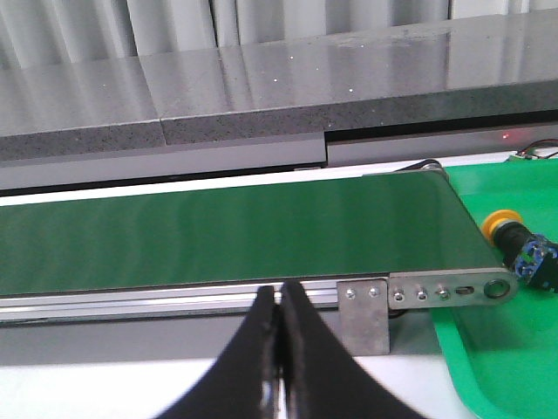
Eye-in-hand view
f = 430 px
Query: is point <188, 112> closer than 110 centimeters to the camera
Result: yes
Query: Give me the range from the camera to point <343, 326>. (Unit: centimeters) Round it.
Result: about 30 centimeters
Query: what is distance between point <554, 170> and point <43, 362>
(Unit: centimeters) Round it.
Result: about 53 centimeters
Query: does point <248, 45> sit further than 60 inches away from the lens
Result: no
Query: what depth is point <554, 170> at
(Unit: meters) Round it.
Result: about 0.48 meters
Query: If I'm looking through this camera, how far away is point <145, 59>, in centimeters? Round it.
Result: about 105 centimeters
